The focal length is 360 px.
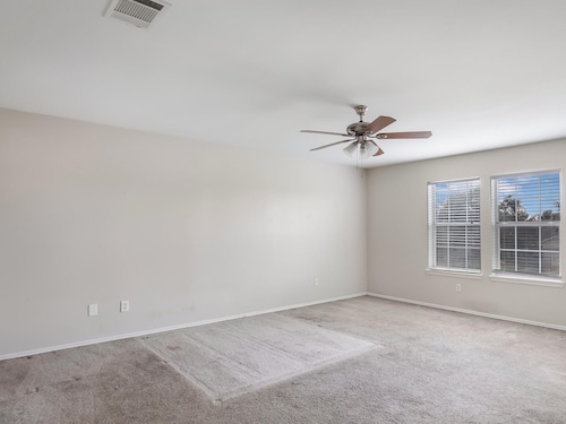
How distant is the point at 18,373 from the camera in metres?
3.40

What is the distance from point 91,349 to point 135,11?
340 cm

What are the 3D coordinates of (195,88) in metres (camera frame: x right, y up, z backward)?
(-0.75, 1.06, -3.21)

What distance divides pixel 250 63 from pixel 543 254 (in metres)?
4.55

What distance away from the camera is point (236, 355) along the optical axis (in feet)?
12.3

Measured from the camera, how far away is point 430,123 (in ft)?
13.1

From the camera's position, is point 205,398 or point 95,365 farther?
point 95,365

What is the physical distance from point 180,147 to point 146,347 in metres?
2.46

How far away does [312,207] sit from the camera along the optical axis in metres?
6.26

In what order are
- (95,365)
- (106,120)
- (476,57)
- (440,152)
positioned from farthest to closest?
(440,152), (106,120), (95,365), (476,57)

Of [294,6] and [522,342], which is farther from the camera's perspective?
[522,342]

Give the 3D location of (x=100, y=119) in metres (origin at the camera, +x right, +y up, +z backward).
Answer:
(-2.00, 1.02, -4.20)

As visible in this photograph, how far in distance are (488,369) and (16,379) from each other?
4.14 m

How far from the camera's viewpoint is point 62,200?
4.13 meters

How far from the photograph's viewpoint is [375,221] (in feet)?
22.3

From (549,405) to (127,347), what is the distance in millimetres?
3921

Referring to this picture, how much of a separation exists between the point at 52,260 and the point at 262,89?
113 inches

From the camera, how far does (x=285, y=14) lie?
203 centimetres

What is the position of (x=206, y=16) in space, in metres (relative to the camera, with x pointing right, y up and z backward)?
(-0.43, 1.11, -2.10)

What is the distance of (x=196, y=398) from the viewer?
2.84 m

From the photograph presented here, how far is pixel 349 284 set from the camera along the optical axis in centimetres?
671

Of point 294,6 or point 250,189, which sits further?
point 250,189

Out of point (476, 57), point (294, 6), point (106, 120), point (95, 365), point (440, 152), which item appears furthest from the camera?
point (440, 152)
